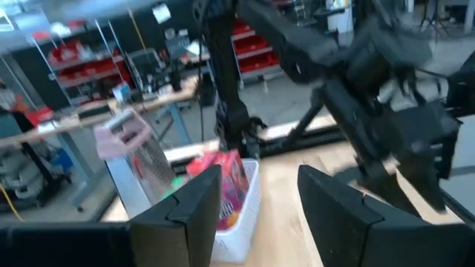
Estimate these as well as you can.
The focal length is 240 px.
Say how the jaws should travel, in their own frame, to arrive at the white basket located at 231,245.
Left: 2.3 centimeters, down: 24.0 centimeters and forward: 20.2 centimeters
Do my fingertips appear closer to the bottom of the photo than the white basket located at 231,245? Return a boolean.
False
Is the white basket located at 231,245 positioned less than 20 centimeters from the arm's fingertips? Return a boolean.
False
